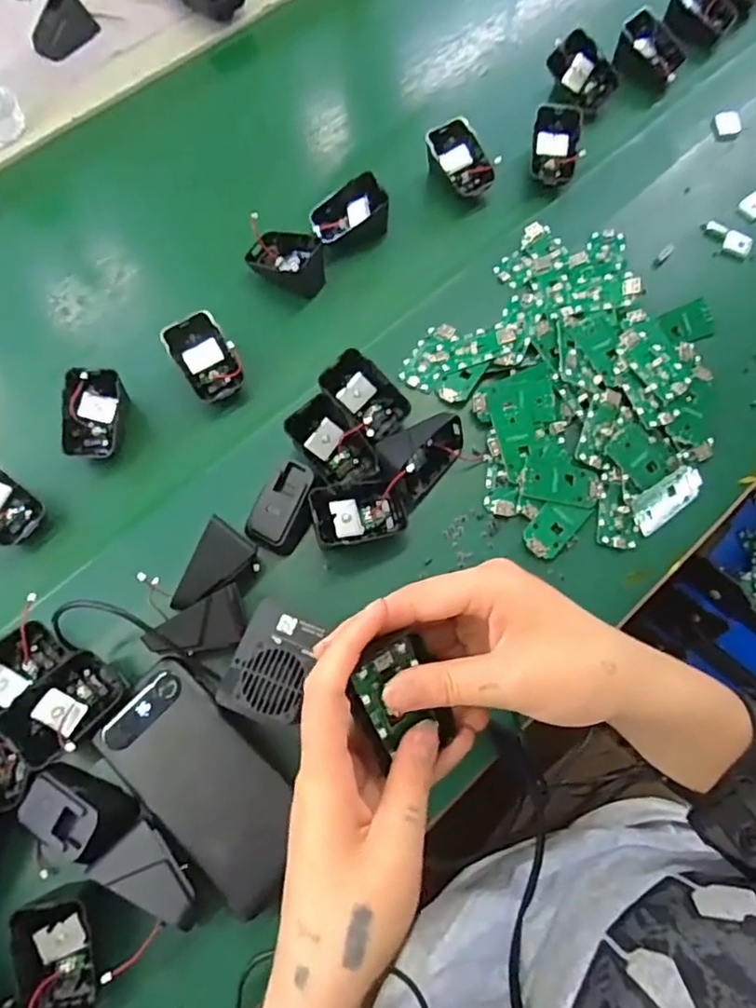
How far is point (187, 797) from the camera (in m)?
0.38
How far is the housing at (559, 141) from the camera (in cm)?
56.9
